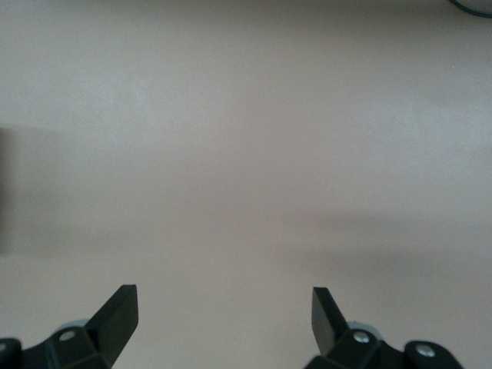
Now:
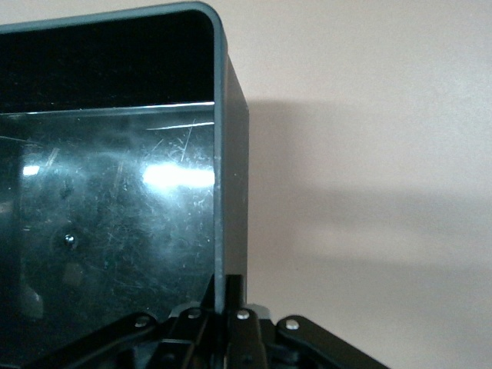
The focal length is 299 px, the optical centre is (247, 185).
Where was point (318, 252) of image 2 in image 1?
[277, 209]
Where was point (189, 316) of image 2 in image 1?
on the gripper
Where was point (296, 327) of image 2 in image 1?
on the gripper
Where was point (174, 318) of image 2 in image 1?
on the gripper
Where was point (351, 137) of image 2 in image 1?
[290, 155]
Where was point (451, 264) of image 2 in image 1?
[336, 212]
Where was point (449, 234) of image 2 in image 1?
[334, 198]
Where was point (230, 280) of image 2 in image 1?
on the gripper
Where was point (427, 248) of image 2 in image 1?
[325, 205]
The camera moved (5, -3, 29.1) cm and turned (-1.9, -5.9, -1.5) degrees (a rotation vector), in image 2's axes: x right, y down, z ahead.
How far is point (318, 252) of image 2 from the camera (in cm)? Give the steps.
Same point in image 1: (277, 209)
Lens distortion: small
Without the rotation = (277, 209) rotated by (1.9, 5.9, 1.5) degrees = (308, 201)
Shift in y = 201 - 252 = -51 px
Pixels from centre = 201 - 185 = 16 px
Depth = (focal length × move down - pixels from centre × move ahead) / shift = (299 × (-3) - 16 × 29.1) / (-51) = (-897 - 465.6) / (-51) = -1362.6 / (-51) = 26.7 cm
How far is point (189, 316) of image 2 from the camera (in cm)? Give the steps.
Same point in image 1: it moves with the camera, so can't triangulate
Depth ≈ 11.6 cm
